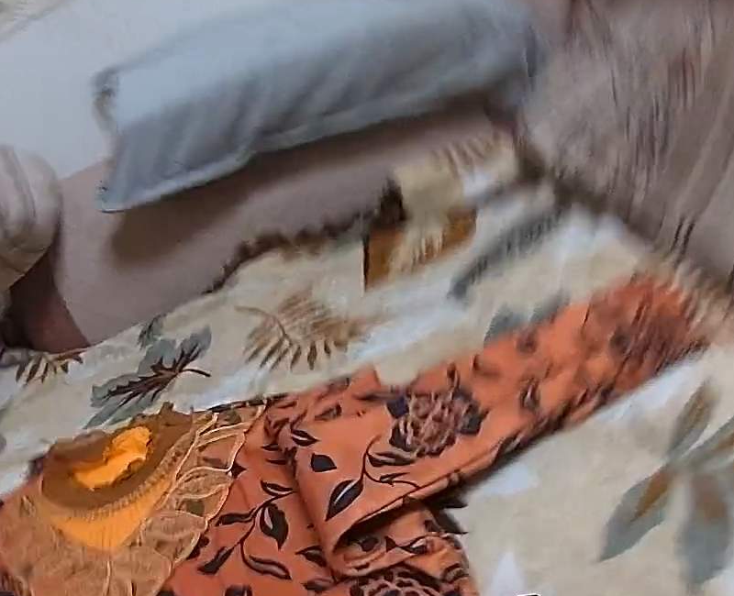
the point at [560, 226] or the point at [616, 407] nearer camera = The point at [616, 407]
range to the point at [420, 465] = 34.1cm
depth of the point at [280, 476] = 38.5cm
the point at [271, 433] distance from lens = 43.4cm
the point at [560, 226] ↔ the point at [248, 491] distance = 43.9cm
the point at [572, 281] distance from viewpoint = 51.6cm
